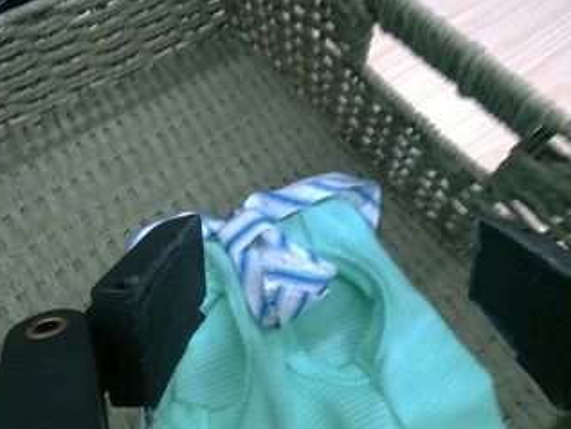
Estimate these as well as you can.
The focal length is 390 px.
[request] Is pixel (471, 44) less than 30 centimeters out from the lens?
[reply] Yes.
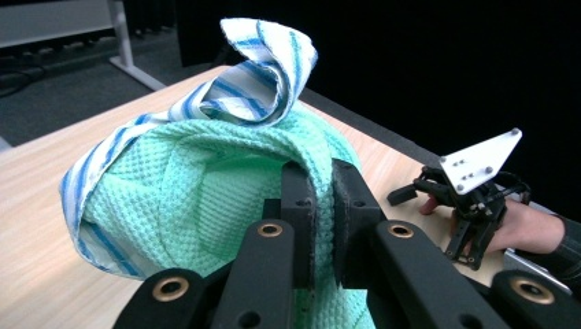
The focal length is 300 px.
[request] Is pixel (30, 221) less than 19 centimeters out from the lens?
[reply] No.
